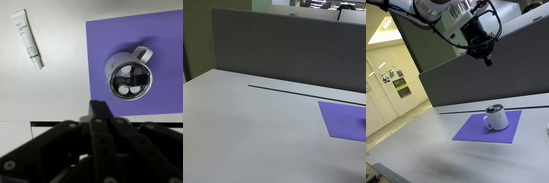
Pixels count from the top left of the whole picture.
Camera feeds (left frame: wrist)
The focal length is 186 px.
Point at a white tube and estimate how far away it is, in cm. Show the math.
Position in the image: (27, 39)
Opposite edges: (18, 11), (37, 69)
Apparent size = sqrt((37 - 18)^2 + (69 - 11)^2) = 61 px
Physical size ≈ 14.1 cm
Depth = focal length * physical size / apparent size = 186 * 14.1 / 61 = 43.0 cm
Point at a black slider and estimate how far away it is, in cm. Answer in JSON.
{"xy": [139, 79], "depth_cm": 37.9}
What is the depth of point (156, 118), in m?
0.517
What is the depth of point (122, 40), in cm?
44.0
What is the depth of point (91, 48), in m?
0.455
